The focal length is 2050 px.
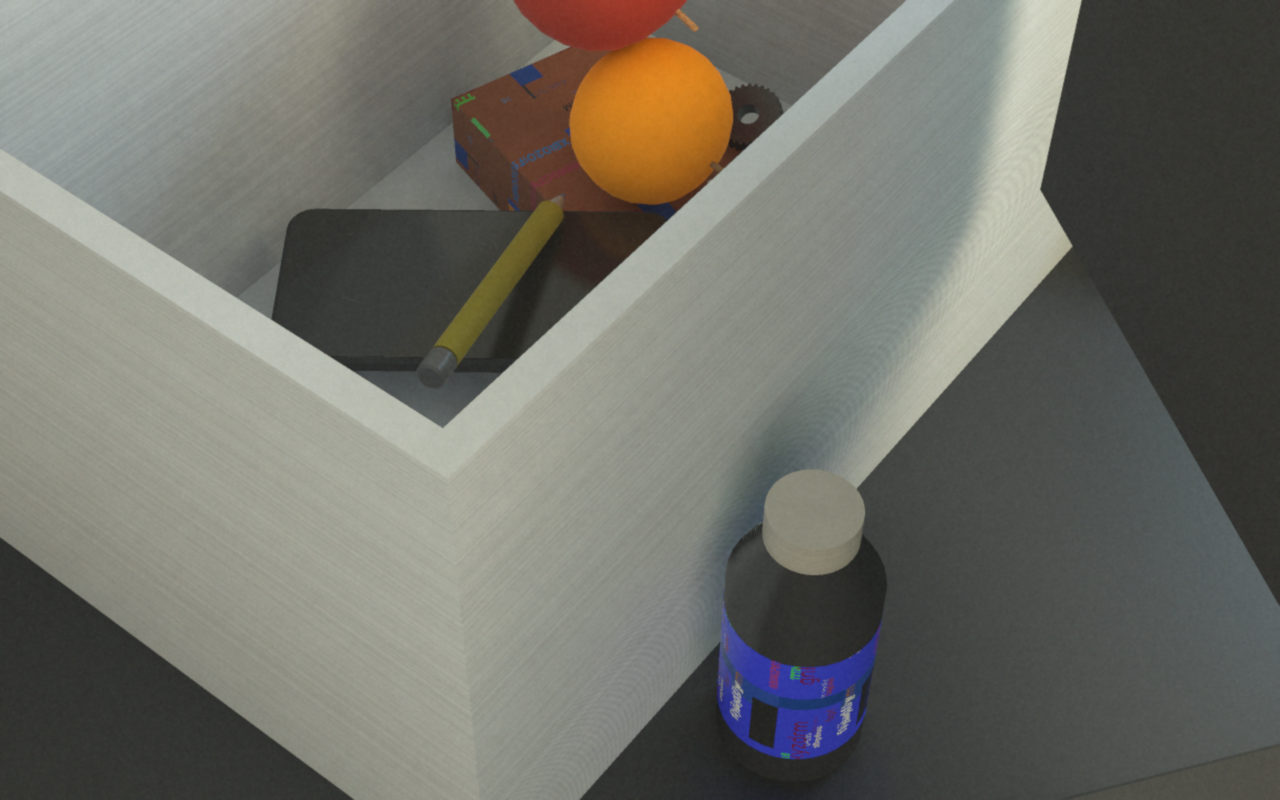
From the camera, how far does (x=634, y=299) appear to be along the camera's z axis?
0.530 meters

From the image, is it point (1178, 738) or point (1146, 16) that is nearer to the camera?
point (1146, 16)

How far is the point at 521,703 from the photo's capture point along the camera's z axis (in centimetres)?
60.0

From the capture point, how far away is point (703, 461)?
62.6 centimetres

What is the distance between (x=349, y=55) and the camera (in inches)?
31.79

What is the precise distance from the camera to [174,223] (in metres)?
0.769

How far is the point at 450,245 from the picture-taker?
0.788 metres

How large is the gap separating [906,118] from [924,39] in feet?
0.093

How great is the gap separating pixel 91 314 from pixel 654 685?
232 mm

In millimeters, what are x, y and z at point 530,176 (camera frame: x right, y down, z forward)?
(-44, -89, 818)

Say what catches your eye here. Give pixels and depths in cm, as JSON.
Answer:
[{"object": "bottle", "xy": [800, 630], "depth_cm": 62.4}, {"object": "phone", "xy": [429, 272], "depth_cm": 78.1}]

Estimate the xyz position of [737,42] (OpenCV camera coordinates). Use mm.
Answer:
(43, -156, 899)

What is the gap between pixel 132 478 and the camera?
627 millimetres

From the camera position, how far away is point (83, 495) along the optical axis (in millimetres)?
665

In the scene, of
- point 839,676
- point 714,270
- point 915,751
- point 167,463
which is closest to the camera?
point 714,270

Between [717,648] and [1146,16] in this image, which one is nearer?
[1146,16]

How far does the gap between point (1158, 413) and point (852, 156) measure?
24.7cm

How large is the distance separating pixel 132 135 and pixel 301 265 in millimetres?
88
